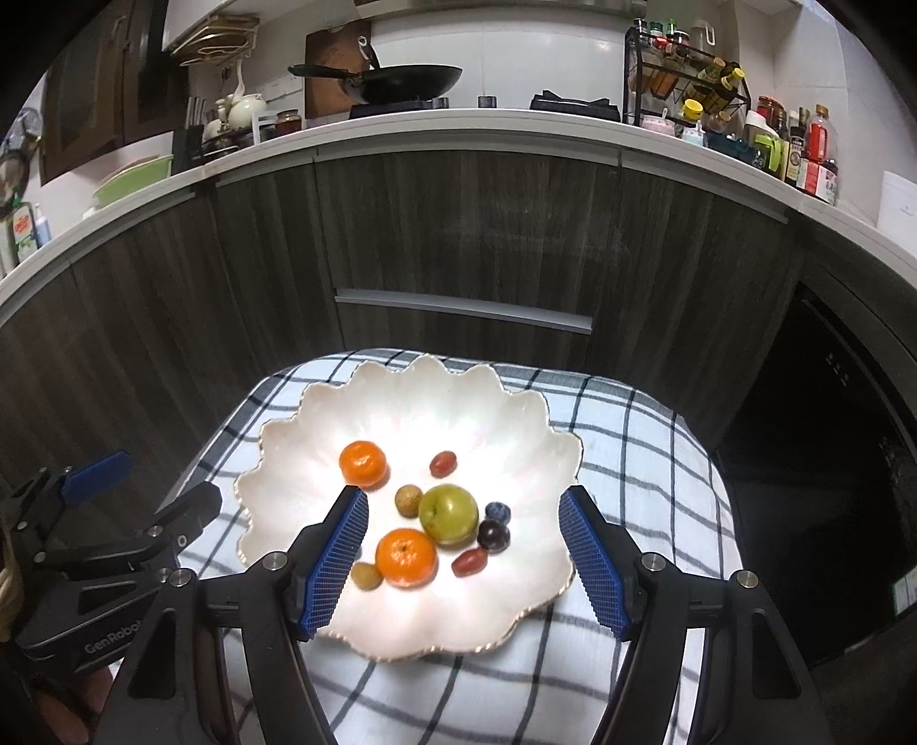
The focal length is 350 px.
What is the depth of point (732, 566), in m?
0.229
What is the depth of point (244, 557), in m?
0.193
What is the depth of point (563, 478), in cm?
27.8
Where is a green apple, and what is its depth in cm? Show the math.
Location: (447, 508)
Edge pixels: (433, 487), (464, 540)
Size in the image = sqrt((464 - 433)**2 + (540 - 487)**2) = 61 px
Physical size ~ 4.8 cm
Distance from the camera = focal length * physical size / size in the image = 350 * 4.8 / 61 = 27.5 cm
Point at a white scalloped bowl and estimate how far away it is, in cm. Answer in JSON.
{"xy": [424, 410], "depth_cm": 36.8}
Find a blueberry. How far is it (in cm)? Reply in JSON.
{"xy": [494, 510], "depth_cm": 28.4}
